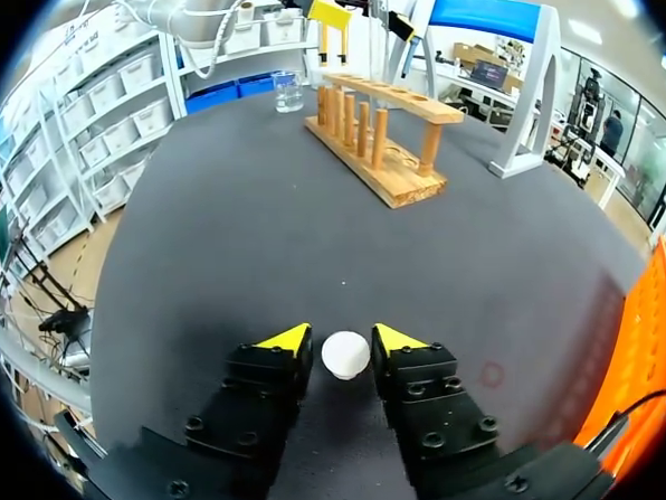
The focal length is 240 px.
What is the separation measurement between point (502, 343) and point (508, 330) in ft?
0.039

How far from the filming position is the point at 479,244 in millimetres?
167

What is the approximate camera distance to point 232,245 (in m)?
0.179

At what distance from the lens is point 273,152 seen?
284 millimetres

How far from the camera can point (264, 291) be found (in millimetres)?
151

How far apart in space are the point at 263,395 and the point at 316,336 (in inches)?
2.60

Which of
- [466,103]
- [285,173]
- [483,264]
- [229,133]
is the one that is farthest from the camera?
[466,103]

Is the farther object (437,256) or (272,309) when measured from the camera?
(437,256)

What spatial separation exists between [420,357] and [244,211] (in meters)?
0.189

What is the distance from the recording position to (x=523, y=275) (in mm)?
143

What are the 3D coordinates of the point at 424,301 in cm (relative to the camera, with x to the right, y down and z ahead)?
(5.8, 3.3, 14.0)

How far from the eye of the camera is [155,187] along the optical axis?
0.844 ft

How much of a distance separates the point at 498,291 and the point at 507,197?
5.47 inches

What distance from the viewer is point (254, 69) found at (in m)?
1.677

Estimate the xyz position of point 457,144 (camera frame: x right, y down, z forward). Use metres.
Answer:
(0.188, -0.158, 0.296)

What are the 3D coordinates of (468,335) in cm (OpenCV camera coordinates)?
(8.3, 5.3, 12.1)

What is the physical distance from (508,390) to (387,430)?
7.7cm

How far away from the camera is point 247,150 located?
0.298 m

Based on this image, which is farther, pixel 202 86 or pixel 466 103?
pixel 466 103

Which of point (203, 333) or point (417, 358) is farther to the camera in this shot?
point (203, 333)

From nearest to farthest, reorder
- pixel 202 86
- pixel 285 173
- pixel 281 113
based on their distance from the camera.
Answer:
pixel 285 173, pixel 281 113, pixel 202 86

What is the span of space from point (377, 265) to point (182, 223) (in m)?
0.189

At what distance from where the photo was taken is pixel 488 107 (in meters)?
2.180
